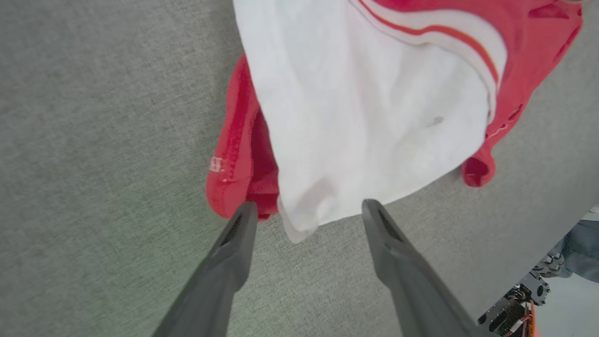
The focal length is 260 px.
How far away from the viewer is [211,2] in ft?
0.432

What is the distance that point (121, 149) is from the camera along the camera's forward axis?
123 millimetres

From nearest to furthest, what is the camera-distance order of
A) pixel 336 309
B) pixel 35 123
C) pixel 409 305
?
pixel 409 305 → pixel 35 123 → pixel 336 309

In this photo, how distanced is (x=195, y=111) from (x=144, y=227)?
59mm

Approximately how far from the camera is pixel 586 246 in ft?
1.753

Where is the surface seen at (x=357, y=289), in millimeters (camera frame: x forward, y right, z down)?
(154, 34, 71)

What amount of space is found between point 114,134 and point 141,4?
2.50 inches

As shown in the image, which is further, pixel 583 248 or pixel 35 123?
pixel 583 248

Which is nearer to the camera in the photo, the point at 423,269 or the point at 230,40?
the point at 423,269

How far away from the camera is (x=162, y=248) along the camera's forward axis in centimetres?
12.7

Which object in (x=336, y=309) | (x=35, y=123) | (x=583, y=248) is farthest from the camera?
(x=583, y=248)

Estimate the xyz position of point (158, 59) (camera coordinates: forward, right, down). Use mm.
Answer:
(126, -67, -52)

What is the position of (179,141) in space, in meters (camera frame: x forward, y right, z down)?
(0.128, -0.057, -0.013)

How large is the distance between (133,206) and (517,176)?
0.812ft

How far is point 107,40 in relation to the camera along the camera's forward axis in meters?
0.122

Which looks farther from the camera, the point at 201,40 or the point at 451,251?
the point at 451,251

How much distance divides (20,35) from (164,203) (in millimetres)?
98

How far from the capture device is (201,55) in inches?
5.13

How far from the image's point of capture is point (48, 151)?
0.382 feet

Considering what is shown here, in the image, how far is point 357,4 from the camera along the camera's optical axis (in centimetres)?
12.4

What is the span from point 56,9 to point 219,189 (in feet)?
0.369

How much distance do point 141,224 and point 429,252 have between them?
0.167 metres

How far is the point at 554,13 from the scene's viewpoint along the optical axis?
17.8 cm
